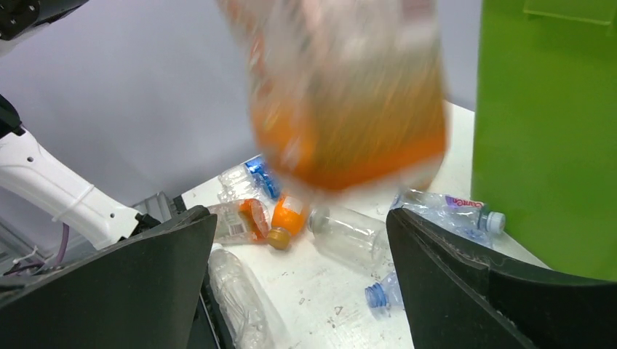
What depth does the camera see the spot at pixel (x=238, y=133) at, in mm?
822 millimeters
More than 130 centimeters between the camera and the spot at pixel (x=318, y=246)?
no
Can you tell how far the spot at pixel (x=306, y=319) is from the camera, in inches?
18.4 inches
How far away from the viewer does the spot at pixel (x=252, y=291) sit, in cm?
49.9 centimeters
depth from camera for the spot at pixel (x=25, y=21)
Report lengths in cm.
24.2 centimeters
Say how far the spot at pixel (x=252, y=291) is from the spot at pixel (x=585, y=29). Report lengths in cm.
50.7 centimeters
